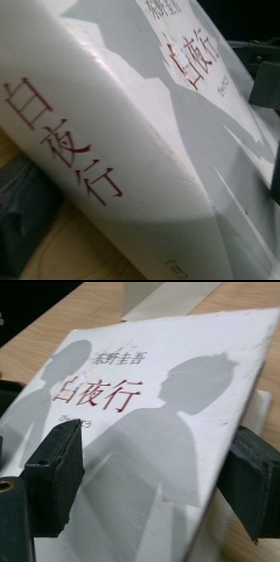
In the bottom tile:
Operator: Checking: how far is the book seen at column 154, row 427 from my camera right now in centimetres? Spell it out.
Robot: Ten centimetres
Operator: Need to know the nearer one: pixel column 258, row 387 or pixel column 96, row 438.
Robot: Pixel column 96, row 438
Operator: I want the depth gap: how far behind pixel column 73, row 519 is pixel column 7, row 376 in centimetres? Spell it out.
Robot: Twenty-six centimetres
